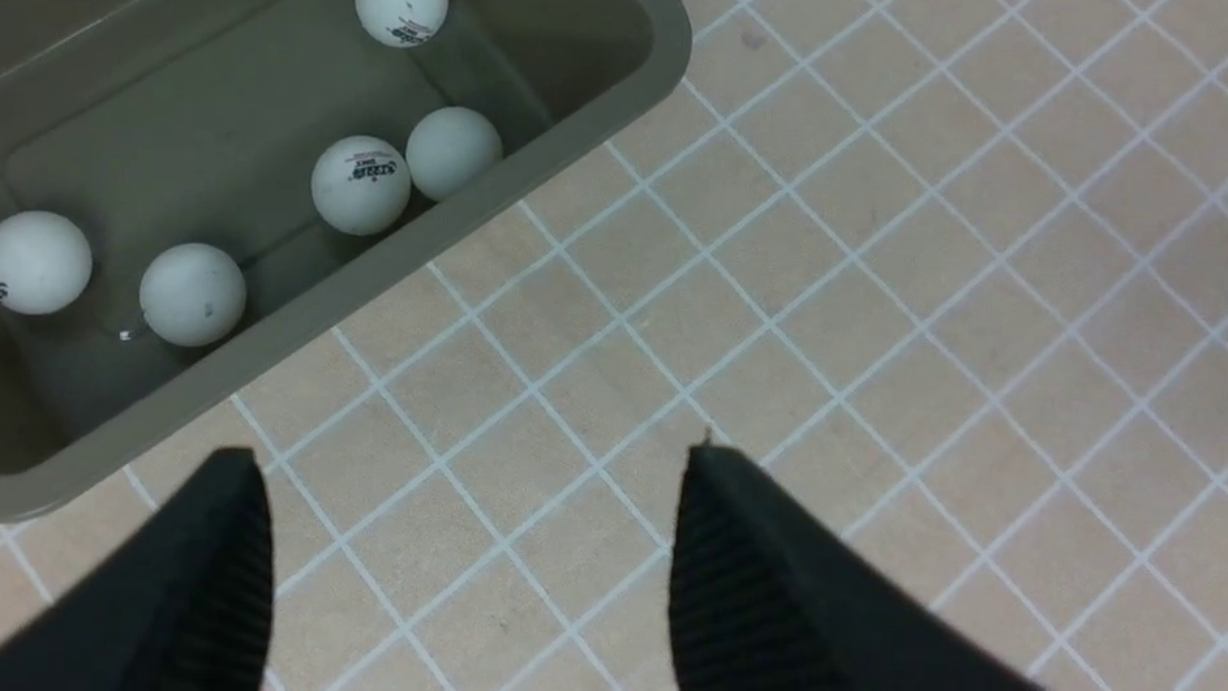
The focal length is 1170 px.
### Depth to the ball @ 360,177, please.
18.0 in

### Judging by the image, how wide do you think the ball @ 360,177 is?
1.5 in

